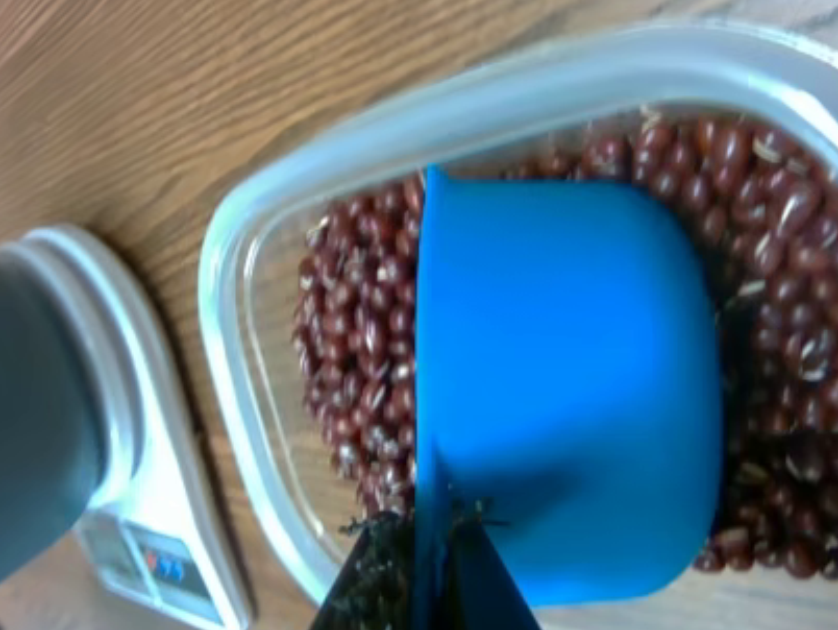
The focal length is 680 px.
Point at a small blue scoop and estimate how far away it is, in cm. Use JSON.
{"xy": [565, 338], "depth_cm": 10.9}
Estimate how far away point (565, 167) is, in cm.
13.6
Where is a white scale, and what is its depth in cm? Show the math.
Location: (149, 532)
Opposite edges: (55, 228), (178, 620)
Size in pixels = √((178 - 55)² + (620 - 228)²) = 411 px
Actual size ≈ 22.0 cm
Depth = focal length · actual size / size in pixels = 680 · 22.0 / 411 = 36.4 cm
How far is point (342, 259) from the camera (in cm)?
16.5
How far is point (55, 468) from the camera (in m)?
0.28
